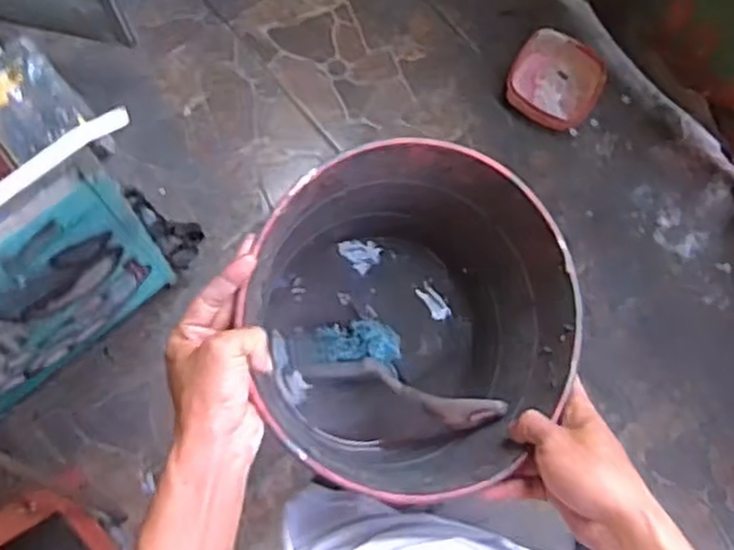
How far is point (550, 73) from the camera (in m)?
1.683
